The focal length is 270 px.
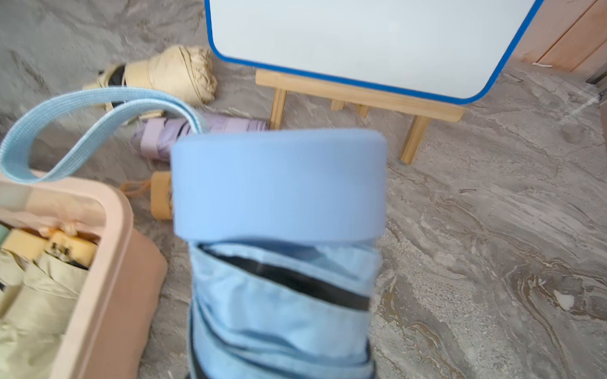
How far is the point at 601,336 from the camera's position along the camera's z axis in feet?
1.01

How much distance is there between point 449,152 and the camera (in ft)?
1.26

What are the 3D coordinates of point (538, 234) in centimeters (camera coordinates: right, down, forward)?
(28.6, 5.3, 34.9)

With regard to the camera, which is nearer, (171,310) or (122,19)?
(171,310)

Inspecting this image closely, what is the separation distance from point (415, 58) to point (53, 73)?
1.675 ft

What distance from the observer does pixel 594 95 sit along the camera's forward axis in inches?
17.30

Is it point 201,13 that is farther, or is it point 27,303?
point 201,13

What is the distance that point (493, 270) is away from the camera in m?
0.33

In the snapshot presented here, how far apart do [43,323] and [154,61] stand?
29.8 cm

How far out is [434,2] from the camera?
9.92 inches

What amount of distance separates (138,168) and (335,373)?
14.77 inches

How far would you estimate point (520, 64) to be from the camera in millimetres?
456

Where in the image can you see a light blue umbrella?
[280,301]

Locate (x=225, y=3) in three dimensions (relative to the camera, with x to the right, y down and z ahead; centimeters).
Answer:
(-8.1, -17.8, 28.1)

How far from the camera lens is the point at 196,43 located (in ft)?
1.43

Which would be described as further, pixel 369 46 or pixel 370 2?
pixel 369 46

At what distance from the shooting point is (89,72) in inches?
15.79

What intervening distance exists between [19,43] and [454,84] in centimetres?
63.8
